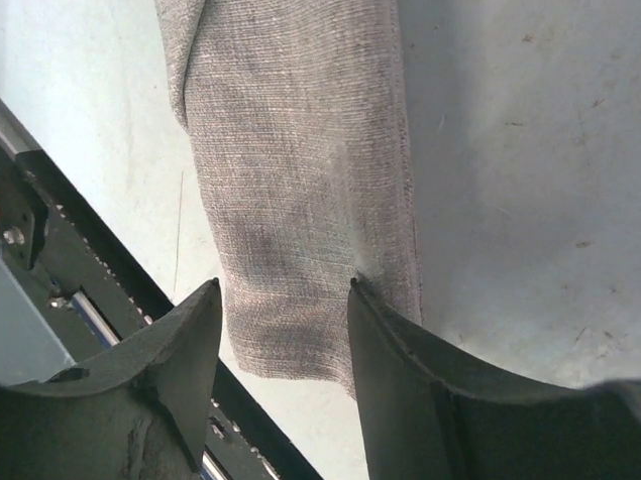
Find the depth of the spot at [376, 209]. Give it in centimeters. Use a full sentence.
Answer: From the lens, the spot at [376, 209] is about 13.3 cm away.
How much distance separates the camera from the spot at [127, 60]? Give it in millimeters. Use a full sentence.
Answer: The estimated depth of the spot at [127, 60] from the camera is 186 mm.
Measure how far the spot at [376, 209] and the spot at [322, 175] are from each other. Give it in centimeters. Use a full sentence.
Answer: distance from the spot at [376, 209] to the spot at [322, 175] is roughly 2.2 cm
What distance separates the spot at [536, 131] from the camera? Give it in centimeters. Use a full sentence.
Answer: Relative to the camera, the spot at [536, 131] sits at a depth of 11.3 cm.
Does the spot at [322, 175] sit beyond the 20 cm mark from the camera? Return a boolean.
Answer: False
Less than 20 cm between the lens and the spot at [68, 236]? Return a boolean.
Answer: False
